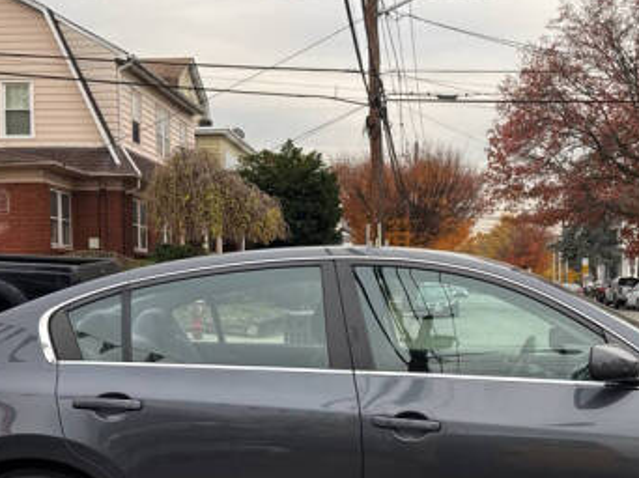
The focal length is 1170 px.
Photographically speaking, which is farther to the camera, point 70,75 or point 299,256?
point 70,75

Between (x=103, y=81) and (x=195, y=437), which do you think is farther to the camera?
(x=103, y=81)

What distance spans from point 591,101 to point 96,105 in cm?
2378

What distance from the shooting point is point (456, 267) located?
14.6 feet

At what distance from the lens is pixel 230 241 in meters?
37.9

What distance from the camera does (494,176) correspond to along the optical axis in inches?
2037

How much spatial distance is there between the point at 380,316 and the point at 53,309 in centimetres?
127

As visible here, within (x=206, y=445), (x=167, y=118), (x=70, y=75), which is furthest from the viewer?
(x=167, y=118)

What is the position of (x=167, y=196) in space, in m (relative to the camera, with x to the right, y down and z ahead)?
(-3.73, -1.01, 29.54)

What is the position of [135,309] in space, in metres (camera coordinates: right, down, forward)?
(-0.70, 0.27, 4.56)

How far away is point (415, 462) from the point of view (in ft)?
13.5

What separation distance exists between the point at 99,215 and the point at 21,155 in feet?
10.3

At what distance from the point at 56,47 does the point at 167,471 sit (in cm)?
2775

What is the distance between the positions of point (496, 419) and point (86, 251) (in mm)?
27249

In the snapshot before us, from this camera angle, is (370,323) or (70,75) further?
(70,75)

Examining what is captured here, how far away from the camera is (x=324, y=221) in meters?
51.0

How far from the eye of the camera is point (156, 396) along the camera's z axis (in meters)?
4.32

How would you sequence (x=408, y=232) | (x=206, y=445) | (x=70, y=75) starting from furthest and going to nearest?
(x=408, y=232), (x=70, y=75), (x=206, y=445)

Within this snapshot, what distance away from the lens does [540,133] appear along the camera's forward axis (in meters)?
49.7

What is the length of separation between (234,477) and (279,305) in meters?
0.68

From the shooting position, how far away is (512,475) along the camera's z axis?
4066 mm

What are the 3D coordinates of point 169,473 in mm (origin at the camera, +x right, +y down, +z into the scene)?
(-543, 849, 4249)

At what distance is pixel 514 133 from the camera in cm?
5003
